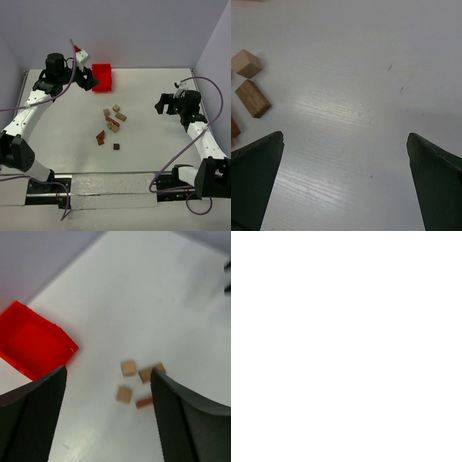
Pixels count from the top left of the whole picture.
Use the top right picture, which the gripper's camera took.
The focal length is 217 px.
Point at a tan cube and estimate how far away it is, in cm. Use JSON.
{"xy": [245, 62], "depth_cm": 32.6}
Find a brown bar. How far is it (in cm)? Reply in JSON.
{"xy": [252, 97], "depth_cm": 33.2}
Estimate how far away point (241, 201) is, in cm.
9.5
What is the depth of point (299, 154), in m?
0.313
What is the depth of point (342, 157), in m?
0.297
